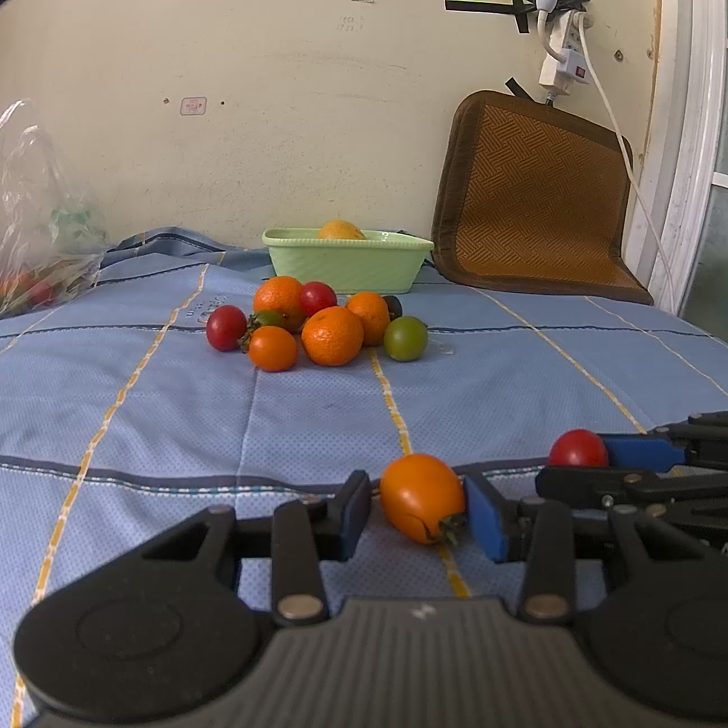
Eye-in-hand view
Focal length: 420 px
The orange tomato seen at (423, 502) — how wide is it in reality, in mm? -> 29 millimetres.
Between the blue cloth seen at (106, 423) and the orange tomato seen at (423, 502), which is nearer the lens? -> The orange tomato.
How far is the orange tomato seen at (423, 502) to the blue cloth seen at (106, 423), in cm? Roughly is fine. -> 17 centimetres.
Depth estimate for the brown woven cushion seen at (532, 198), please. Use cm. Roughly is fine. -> 57 centimetres.
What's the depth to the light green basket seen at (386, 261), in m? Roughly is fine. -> 0.39 metres.
